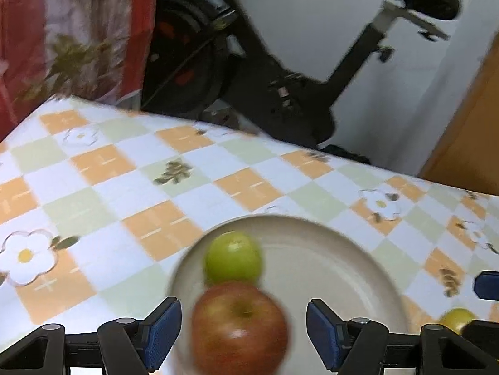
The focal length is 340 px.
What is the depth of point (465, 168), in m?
0.57
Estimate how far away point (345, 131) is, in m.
1.24
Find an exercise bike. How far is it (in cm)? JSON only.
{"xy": [250, 45], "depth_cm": 91.0}
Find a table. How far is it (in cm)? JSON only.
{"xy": [105, 199], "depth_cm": 29.2}
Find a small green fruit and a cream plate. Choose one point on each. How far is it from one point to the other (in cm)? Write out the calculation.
Small green fruit: at (234, 259), depth ≈ 22.7 cm
Cream plate: at (359, 263), depth ≈ 28.4 cm
Offset across the image ≈ 10.8 cm
Depth offset = 28.4 - 22.7 = 5.7 cm
Total distance = √(offset across the image² + depth offset²) = √(10.8² + 5.7²) = 12.2 cm
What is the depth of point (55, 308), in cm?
21.0
